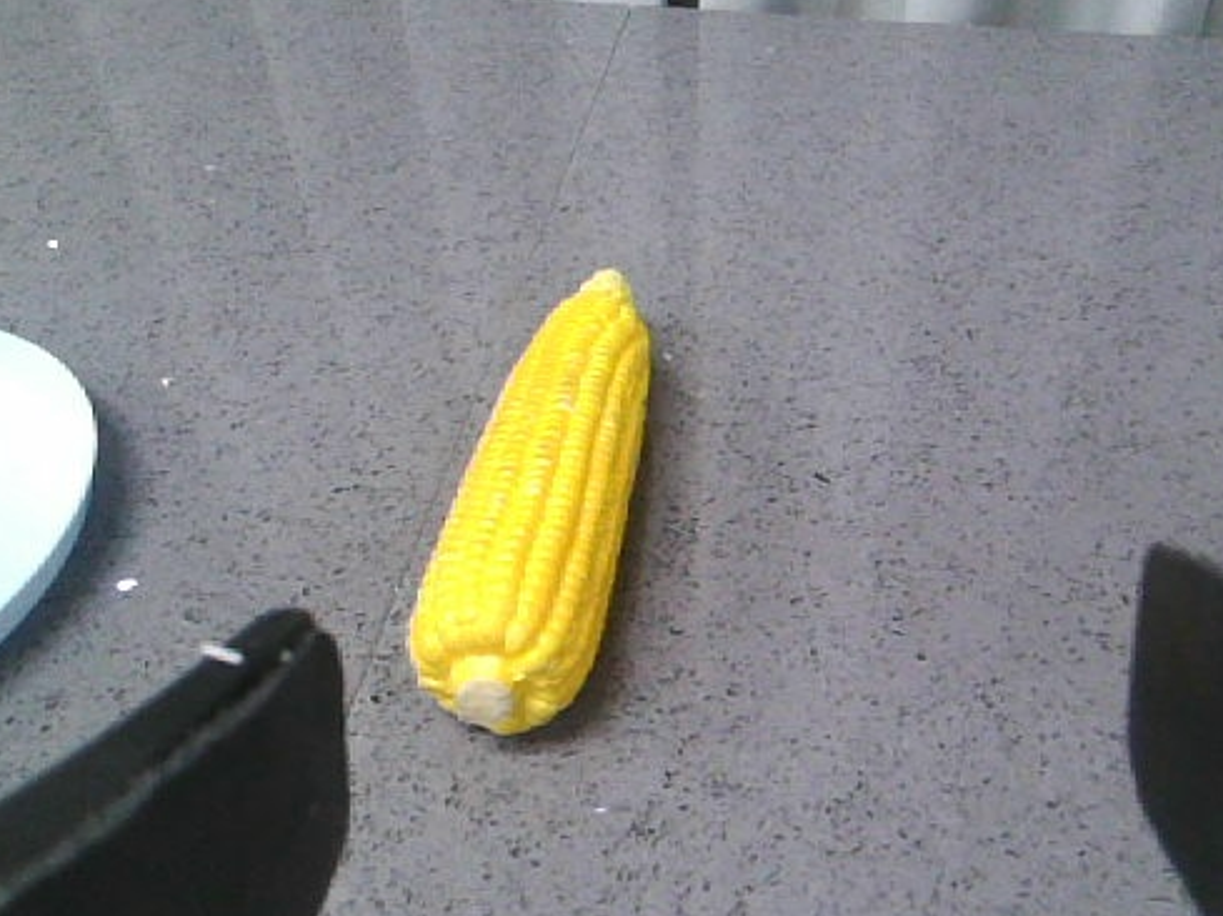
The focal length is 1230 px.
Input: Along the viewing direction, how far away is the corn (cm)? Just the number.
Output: 30.5
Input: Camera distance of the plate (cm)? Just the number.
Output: 41.0
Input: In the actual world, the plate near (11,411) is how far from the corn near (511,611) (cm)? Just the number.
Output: 21.5
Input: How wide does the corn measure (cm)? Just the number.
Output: 4.5
